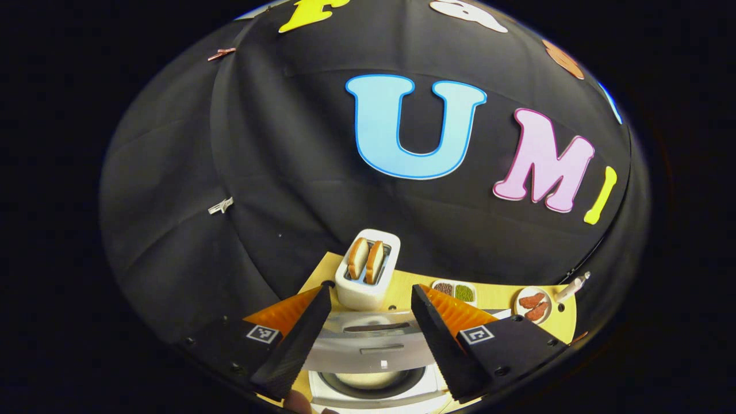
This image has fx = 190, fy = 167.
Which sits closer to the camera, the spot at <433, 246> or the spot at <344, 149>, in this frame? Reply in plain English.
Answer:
It looks like the spot at <344, 149> is nearer.
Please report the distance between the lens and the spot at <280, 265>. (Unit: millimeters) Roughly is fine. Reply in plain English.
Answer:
Its depth is about 753 mm.
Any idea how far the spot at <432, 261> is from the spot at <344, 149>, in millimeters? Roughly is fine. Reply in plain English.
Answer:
Straight line: 493 mm.
